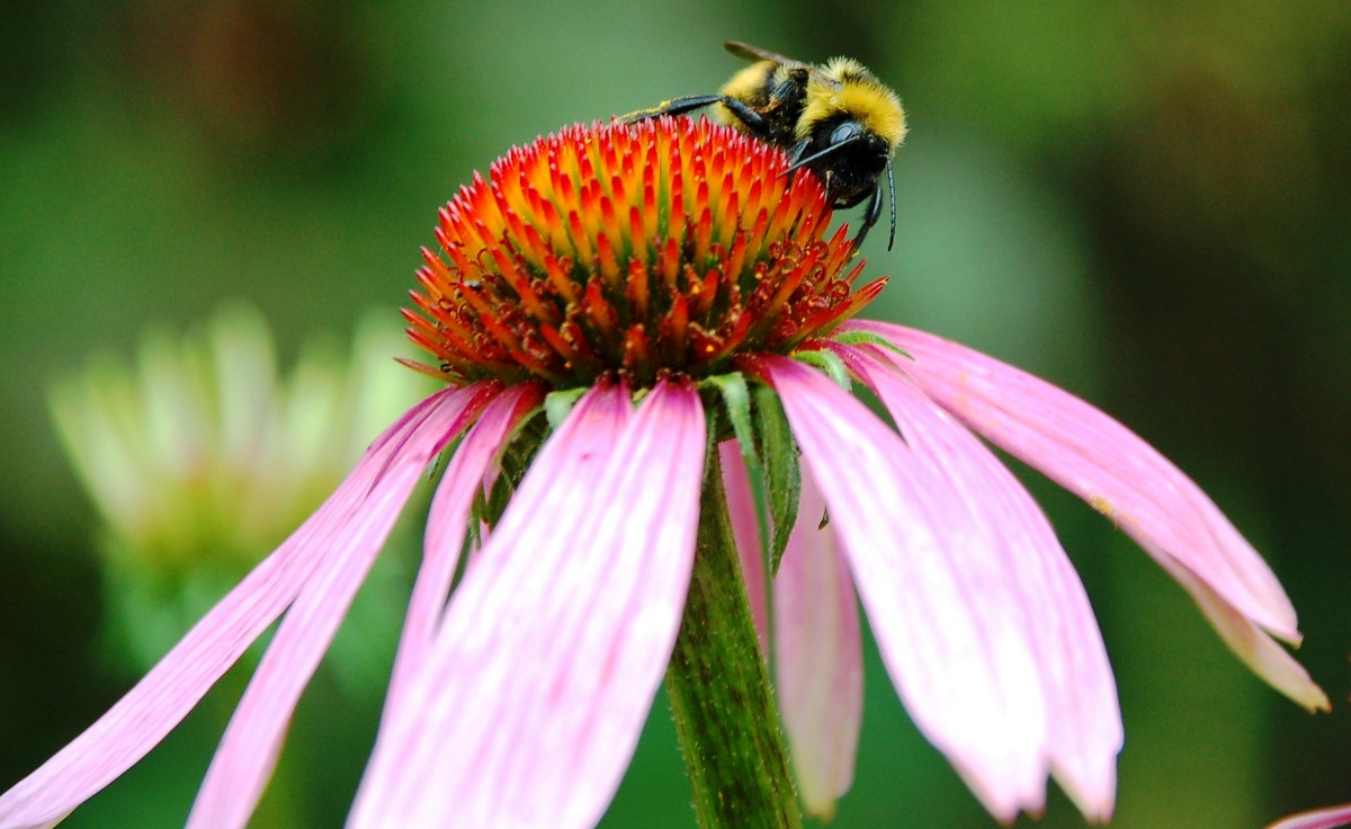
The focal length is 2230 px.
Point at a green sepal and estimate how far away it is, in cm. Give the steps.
Position in the image: (748, 446)
Edges: (728, 375), (771, 572)
Size in the image = sqrt((771 - 728)**2 + (572 - 375)**2) = 202 px
Actual size ~ 1.3 cm
Distance from the camera = focal length * actual size / size in the image = 2230 * 1.3 / 202 = 14.4 cm
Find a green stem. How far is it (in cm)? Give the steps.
Position in the image: (725, 688)
Edges: (709, 464), (744, 827)
Size in the image = sqrt((744 - 709)**2 + (827 - 464)**2) = 365 px
Actual size ~ 2.3 cm
Distance from the camera = focal length * actual size / size in the image = 2230 * 2.3 / 365 = 14.1 cm
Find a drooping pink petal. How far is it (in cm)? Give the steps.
Position in the image: (1034, 586)
Edges: (871, 346), (1110, 813)
Size in the image = sqrt((1110 - 871)**2 + (813 - 346)**2) = 525 px
Actual size ~ 3.1 cm
Distance from the camera = focal length * actual size / size in the image = 2230 * 3.1 / 525 = 13.2 cm
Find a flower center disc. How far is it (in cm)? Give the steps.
Position in the image: (631, 260)
Edges: (412, 292), (846, 231)
Size in the image = sqrt((846 - 412)**2 + (292 - 231)**2) = 438 px
Actual size ~ 3.1 cm
Distance from the camera = focal length * actual size / size in the image = 2230 * 3.1 / 438 = 15.8 cm
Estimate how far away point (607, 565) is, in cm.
12.7
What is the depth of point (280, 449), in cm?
23.9
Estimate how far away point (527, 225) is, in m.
0.158
